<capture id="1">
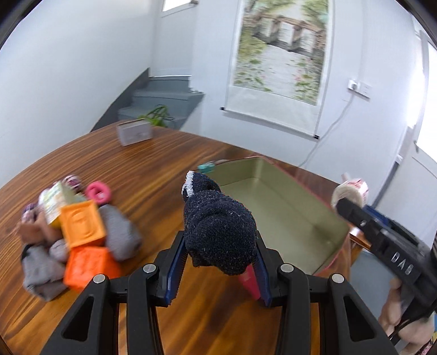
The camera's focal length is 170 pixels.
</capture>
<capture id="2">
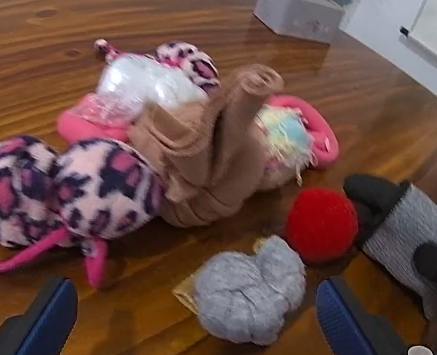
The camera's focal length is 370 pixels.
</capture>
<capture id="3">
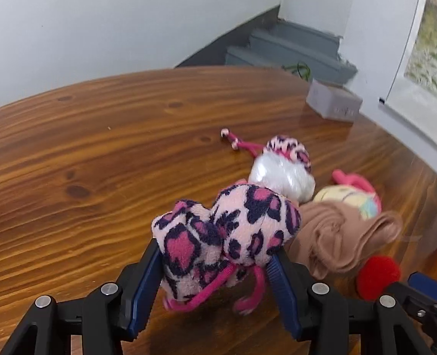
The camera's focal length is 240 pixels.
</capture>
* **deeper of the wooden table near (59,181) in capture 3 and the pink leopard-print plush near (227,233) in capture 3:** The wooden table.
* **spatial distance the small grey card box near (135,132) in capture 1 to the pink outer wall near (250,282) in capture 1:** 0.525 m.
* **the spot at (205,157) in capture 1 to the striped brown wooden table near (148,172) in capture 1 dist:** 0.156 m.
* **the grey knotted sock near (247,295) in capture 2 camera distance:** 0.137 m.
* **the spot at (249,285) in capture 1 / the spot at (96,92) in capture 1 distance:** 2.054 m.
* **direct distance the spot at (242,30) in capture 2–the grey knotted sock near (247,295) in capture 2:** 0.384 m.
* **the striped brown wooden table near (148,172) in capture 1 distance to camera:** 0.389 m.
